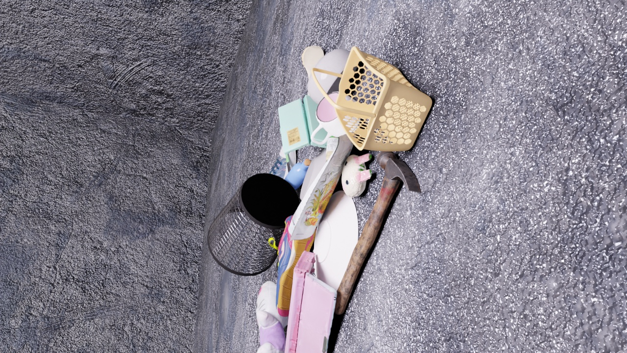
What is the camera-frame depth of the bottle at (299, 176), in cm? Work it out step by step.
Edges: (309, 159), (290, 184)
True size across the view ≈ 8.6 cm
Size in the image = √((309 - 290)² + (184 - 159)²) = 31 px
Focal length ≈ 450 px
Depth = focal length · true size / size in the image = 450 · 8.6 / 31 = 124.8 cm
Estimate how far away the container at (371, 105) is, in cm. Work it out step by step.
Edges: (351, 47), (412, 146)
True size across the view ≈ 19.5 cm
Size in the image = √((412 - 351)² + (146 - 47)²) = 116 px
Depth = focal length · true size / size in the image = 450 · 19.5 / 116 = 75.6 cm
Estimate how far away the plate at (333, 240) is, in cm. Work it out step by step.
Edges: (352, 198), (319, 279)
True size across the view ≈ 18.8 cm
Size in the image = √((352 - 319)² + (279 - 198)²) = 87 px
Depth = focal length · true size / size in the image = 450 · 18.8 / 87 = 97.2 cm
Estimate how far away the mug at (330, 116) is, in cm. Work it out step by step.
Edges: (324, 97), (324, 147)
True size across the view ≈ 10.5 cm
Size in the image = 147 - 97 = 50 px
Depth = focal length · true size / size in the image = 450 · 10.5 / 50 = 94.5 cm
